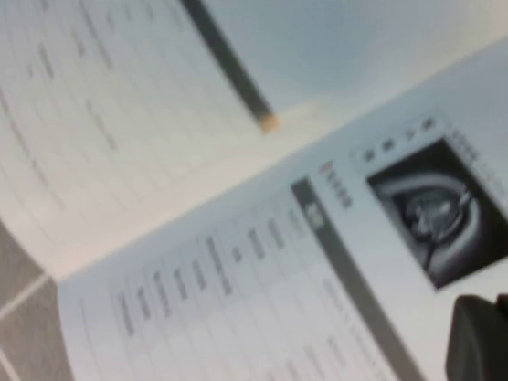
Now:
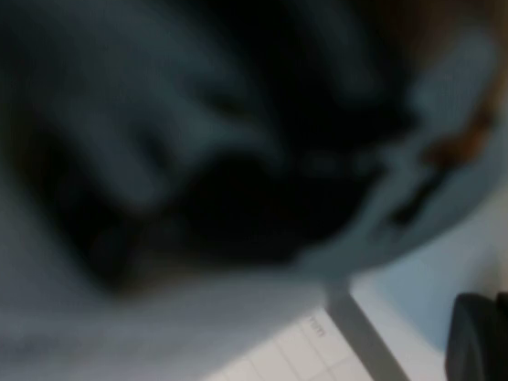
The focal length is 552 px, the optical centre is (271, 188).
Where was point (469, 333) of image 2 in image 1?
on the gripper
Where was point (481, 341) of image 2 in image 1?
on the gripper
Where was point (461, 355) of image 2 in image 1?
on the gripper
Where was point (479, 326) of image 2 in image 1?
on the gripper
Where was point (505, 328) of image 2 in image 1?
on the gripper
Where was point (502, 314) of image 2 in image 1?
on the gripper
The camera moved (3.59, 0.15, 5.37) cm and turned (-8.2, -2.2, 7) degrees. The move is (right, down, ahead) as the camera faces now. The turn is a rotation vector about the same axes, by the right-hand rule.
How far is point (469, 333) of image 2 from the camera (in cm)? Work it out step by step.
Match in image 1: it moves with the camera, so can't triangulate
Depth ~ 10.4 cm
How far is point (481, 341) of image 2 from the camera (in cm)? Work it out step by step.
Match in image 1: it moves with the camera, so can't triangulate
Depth ~ 9.5 cm
